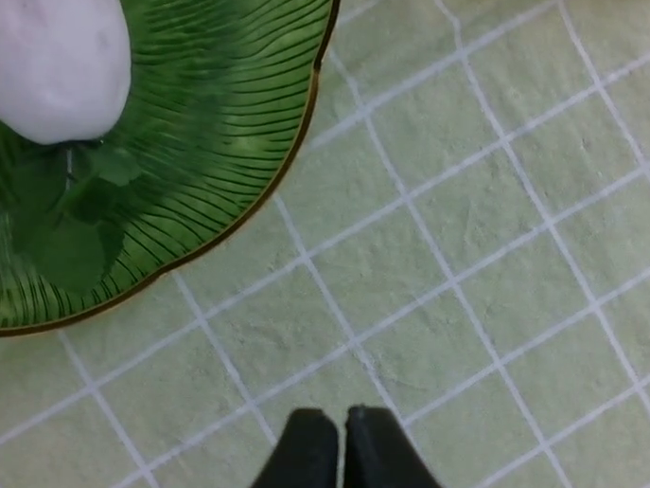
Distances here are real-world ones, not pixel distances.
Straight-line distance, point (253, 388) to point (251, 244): 6 cm.
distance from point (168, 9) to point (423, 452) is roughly 20 cm
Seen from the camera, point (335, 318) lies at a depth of 34 cm.
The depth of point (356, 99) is 34 cm.
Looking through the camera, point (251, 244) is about 34 cm away.
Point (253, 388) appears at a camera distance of 34 cm.
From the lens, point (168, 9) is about 33 cm away.
